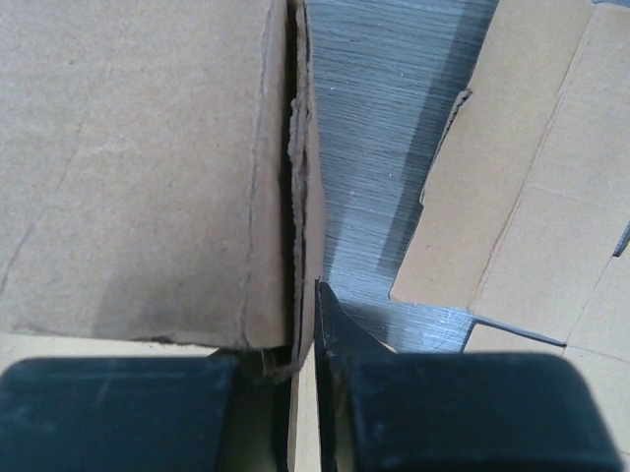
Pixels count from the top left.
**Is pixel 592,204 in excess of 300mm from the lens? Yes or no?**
No.

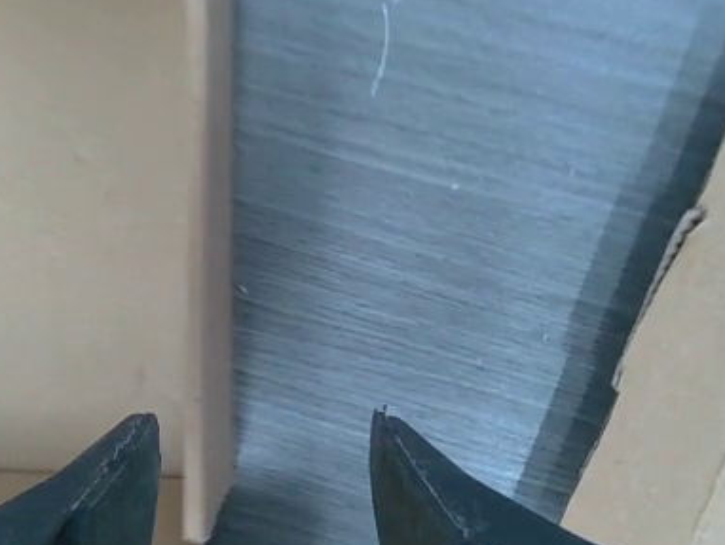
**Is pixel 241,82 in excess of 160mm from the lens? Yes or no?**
Yes.

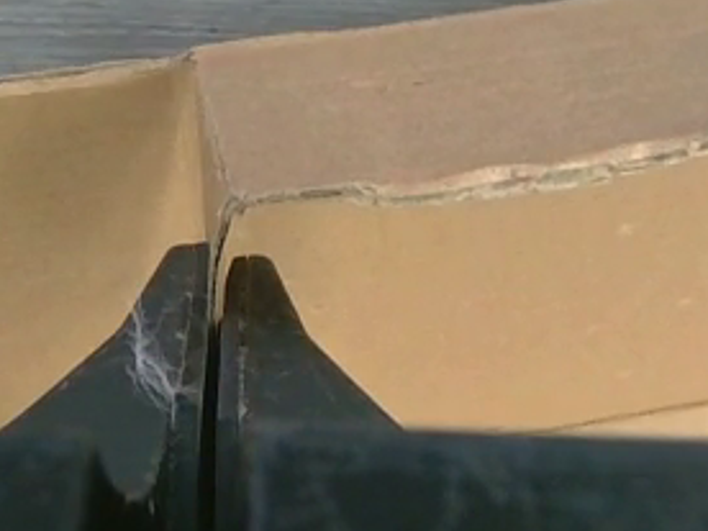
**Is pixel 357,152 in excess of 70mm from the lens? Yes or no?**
Yes.

